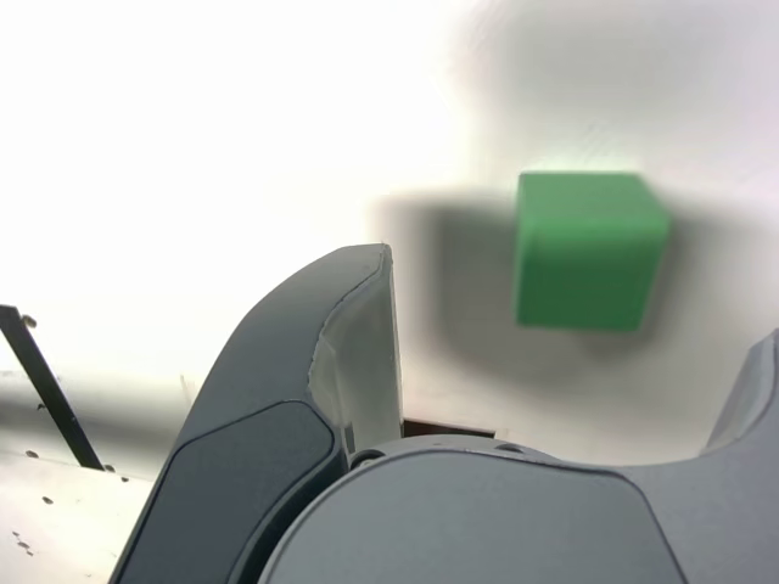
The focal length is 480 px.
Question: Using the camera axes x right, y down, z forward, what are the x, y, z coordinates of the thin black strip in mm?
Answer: [-216, 90, 321]

